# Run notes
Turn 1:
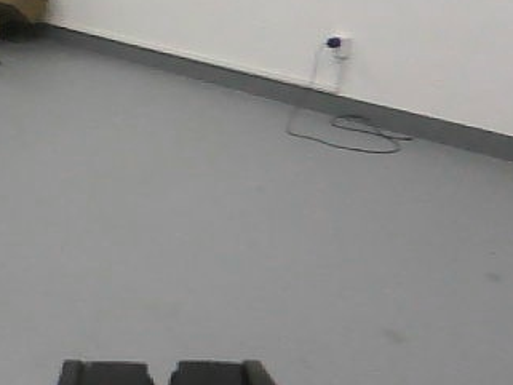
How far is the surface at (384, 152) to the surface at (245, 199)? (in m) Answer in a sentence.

Measured point to point, the surface at (384, 152) and the surface at (245, 199) are 0.80 m apart.

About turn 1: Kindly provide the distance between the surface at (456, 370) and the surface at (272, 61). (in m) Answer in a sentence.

The distance separating the surface at (456, 370) and the surface at (272, 61) is roughly 2.32 m.

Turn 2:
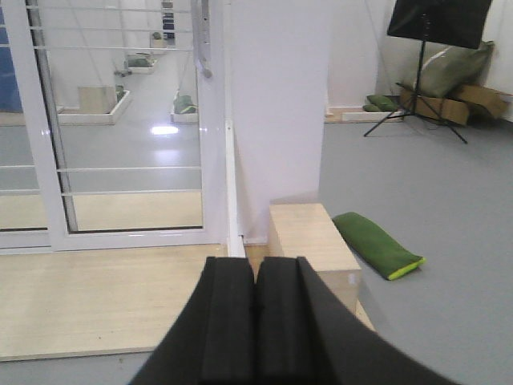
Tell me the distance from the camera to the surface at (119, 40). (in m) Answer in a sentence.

The camera sees the surface at (119, 40) at a depth of 1.46 m.

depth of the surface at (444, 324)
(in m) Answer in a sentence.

The surface at (444, 324) appears at a camera distance of 1.44 m.

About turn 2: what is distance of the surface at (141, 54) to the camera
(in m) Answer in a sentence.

The depth at the surface at (141, 54) is 1.49 m.

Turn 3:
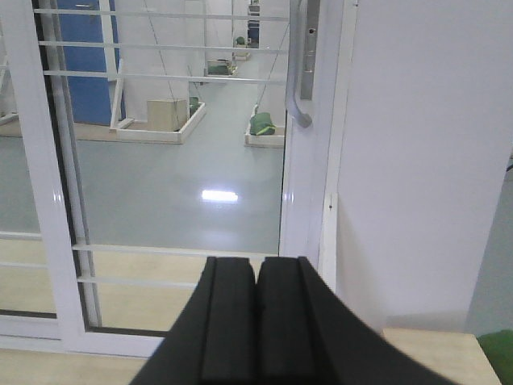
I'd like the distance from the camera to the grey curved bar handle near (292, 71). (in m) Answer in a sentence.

In camera coordinates, the grey curved bar handle near (292, 71) has a depth of 0.86 m.

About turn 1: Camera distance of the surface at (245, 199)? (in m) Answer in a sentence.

The z-distance from the camera to the surface at (245, 199) is 2.71 m.

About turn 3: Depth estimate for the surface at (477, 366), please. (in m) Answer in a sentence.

From the lens, the surface at (477, 366) is about 1.01 m away.

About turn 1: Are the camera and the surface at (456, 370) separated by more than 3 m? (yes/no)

no

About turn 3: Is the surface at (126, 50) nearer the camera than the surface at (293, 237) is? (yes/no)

yes

